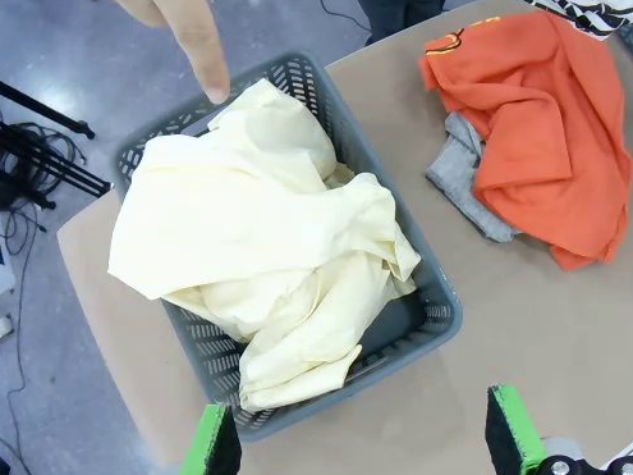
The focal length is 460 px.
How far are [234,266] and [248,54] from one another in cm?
136.6

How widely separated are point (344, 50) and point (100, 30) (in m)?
1.024

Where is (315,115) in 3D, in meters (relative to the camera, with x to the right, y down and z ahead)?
(-0.002, -0.130, 0.485)

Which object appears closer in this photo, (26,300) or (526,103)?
(526,103)

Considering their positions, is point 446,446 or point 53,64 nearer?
point 446,446

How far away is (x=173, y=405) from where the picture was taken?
49.3 centimetres

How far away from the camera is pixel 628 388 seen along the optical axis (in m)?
0.445

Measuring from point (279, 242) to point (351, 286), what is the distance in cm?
7.6

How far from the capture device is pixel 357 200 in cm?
33.8

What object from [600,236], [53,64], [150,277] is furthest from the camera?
[53,64]

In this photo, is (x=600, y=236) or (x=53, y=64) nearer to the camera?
(x=600, y=236)

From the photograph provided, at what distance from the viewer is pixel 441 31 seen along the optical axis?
0.545 metres

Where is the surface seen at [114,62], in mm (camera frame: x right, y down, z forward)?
(-788, -687, 1607)

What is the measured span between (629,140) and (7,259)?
6.170ft

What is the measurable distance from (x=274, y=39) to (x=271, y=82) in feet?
4.044

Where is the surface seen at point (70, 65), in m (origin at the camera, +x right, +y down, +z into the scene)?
(-1.008, -0.711, 1.634)

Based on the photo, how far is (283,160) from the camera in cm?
38.0

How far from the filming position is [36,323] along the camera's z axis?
1449mm

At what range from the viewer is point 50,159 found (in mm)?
1144

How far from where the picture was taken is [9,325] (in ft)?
4.737

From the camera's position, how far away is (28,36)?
1707mm

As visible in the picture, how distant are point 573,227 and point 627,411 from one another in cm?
24.1

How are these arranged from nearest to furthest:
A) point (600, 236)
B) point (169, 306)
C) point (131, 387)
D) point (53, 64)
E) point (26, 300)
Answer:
point (169, 306), point (600, 236), point (131, 387), point (26, 300), point (53, 64)
